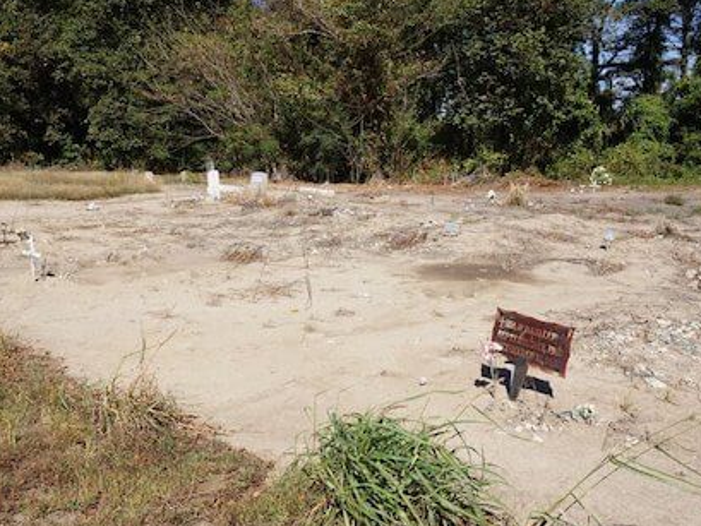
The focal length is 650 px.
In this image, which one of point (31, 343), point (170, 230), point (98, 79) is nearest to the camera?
point (31, 343)

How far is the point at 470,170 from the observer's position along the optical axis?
19.5 metres

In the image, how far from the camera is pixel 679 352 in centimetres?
490

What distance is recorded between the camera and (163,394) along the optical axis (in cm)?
412

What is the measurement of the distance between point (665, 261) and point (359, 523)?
673 cm

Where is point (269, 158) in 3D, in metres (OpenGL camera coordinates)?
(-2.58, 3.33, -20.71)

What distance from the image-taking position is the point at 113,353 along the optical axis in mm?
4941

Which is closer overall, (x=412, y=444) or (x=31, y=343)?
(x=412, y=444)

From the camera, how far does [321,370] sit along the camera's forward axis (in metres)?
4.62

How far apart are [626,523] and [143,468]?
2295 mm

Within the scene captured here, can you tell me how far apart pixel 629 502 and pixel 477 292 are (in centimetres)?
372

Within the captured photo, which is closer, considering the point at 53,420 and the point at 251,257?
the point at 53,420

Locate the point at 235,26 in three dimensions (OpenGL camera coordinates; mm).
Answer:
(-3874, 7938, -21883)

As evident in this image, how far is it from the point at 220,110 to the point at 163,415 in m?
19.3

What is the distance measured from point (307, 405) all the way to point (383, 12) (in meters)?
15.3

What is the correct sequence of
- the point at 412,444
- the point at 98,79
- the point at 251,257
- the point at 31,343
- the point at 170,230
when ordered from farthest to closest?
the point at 98,79, the point at 170,230, the point at 251,257, the point at 31,343, the point at 412,444

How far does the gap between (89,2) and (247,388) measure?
22011 mm

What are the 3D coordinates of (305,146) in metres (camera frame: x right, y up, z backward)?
(-1.39, 3.58, -20.07)

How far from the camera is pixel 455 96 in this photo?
20.2 m

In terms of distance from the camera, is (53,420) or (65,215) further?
(65,215)

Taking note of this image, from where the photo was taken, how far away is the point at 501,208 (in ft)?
41.4

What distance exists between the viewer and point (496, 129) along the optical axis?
1977 centimetres

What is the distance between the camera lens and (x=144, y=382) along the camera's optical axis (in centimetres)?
416
